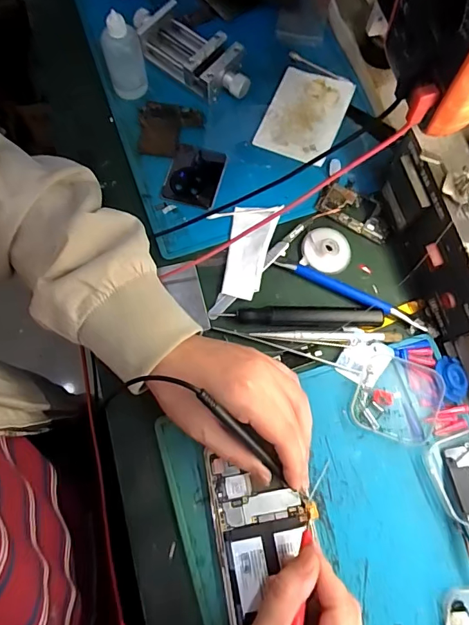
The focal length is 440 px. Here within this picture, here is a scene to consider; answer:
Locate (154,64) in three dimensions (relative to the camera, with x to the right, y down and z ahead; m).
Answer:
(-0.082, -0.255, 0.452)

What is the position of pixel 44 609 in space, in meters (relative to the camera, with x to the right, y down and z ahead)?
(-0.134, 0.209, 0.309)

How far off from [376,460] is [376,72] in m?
0.373

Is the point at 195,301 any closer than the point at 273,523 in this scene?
No

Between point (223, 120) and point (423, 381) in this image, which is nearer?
point (423, 381)

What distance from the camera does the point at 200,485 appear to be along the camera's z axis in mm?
348

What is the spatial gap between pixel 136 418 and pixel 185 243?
162 mm

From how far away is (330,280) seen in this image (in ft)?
1.315

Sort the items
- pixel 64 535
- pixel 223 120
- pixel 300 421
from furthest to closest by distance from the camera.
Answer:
pixel 223 120
pixel 64 535
pixel 300 421

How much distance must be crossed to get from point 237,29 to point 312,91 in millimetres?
117

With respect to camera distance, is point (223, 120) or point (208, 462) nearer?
point (208, 462)

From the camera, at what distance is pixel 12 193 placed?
34.2 centimetres

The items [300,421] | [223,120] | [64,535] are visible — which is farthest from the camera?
[223,120]

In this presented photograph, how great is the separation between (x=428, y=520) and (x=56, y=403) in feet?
1.130

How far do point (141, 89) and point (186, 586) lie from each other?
442 mm

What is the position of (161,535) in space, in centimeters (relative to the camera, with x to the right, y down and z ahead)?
(-5.6, 17.3, 34.1)

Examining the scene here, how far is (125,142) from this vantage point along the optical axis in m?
0.435

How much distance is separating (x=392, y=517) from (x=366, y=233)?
0.800ft

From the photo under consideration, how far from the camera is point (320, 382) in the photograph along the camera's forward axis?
374mm

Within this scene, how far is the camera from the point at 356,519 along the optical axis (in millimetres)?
345

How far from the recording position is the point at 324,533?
0.340 metres

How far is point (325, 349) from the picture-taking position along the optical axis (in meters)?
0.380

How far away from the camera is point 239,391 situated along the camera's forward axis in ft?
0.963
